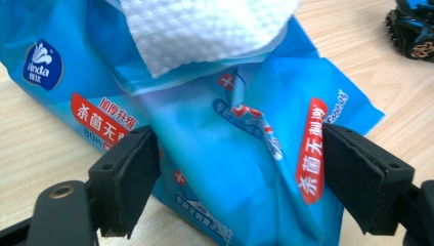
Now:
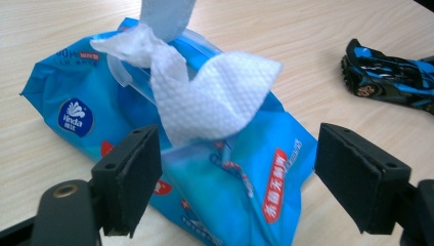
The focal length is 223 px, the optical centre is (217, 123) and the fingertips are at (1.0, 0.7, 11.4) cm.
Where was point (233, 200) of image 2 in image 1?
[250, 169]
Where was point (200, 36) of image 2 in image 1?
out of view
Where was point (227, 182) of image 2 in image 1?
[241, 143]
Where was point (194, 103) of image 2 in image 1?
out of view
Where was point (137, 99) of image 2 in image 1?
[108, 18]
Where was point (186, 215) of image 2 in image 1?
[182, 194]
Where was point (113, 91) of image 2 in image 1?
[83, 20]
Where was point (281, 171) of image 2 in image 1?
[321, 128]
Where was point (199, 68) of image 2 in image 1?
out of view
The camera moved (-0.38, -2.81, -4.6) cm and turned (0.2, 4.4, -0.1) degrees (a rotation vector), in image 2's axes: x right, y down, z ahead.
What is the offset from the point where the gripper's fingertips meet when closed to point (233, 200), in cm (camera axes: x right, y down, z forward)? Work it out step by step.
In image 1: (250, 169)
Lens distortion: small
Without the rotation = (250, 169) rotated by (-0.2, -4.4, 0.1) degrees = (233, 169)
Shift in y = 169 - 200 = -31 px
Pixels from centre = 169 - 123 = 46 px
Depth = (focal length * move down - pixels from centre * move ahead) / shift = (223 * (-2.81) - 46 * (-4.6)) / (-31) = (-626.63 - (-211.6)) / (-31) = -415.03 / (-31) = 13.4 cm
Right of the camera = (x - centre x) * depth / focal length = (233 - 217) * 13.4 / 223 = 1.0 cm
Down from the camera = (y - centre y) * depth / focal length = (200 - 123) * 13.4 / 223 = 4.6 cm
Offset = (right, down, depth) - fingertips = (1.0, 4.6, 13.4) - (1.0, 0.7, 11.4) = (0.0, 3.9, 2.0) cm
If I closed now, would that point be between the fingertips? no
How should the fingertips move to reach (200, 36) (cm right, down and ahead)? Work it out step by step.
In image 1: out of view, so can't triangulate
Depth by eye ≈ 17.3 cm
Right of the camera = (x - centre x) * depth / focal length = (200 - 217) * 17.3 / 223 = -1.3 cm
Down from the camera = (y - centre y) * depth / focal length = (36 - 123) * 17.3 / 223 = -6.7 cm
Offset = (right, down, depth) - fingertips = (-1.3, -6.7, 17.3) - (1.0, 0.7, 11.4) = (-2.3, -7.4, 5.9) cm
If I closed now, would that point be between the fingertips? no
